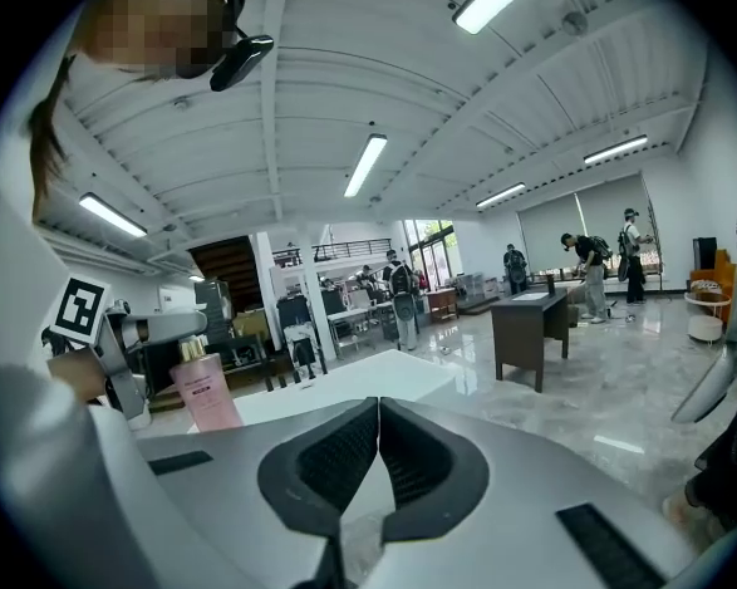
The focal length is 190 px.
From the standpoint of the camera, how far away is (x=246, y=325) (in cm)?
303.6

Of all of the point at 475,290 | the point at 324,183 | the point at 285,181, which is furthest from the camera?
the point at 475,290

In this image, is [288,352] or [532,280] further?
[532,280]

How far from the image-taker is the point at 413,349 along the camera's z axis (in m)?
3.043

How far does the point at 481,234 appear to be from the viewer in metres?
4.835

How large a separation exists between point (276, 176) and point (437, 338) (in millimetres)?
3579

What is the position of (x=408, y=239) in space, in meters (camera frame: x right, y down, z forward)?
(1.264, -1.768, 5.853)

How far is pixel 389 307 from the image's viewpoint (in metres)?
3.828

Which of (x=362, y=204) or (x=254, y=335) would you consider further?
(x=362, y=204)

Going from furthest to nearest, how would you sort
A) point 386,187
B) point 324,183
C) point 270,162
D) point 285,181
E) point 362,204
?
point 362,204 → point 386,187 → point 324,183 → point 285,181 → point 270,162

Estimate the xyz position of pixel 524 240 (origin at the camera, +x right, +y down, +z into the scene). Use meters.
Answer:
(4.157, -1.515, 4.126)

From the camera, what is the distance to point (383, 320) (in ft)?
13.167

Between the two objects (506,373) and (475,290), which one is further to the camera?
(475,290)

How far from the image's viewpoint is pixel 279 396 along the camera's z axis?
1.078 meters

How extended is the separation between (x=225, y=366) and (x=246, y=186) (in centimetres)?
294.4

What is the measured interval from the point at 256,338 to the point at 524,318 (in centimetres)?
341.6

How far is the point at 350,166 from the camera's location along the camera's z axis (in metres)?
2.527

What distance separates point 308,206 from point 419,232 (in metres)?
3.499

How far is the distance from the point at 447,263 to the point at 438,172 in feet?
9.542

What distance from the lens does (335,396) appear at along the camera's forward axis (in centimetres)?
99.9

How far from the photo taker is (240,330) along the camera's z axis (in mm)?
2937

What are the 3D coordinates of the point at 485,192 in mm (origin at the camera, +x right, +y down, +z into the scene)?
(2678, -2414, 3707)

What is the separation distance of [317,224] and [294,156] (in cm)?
169.2
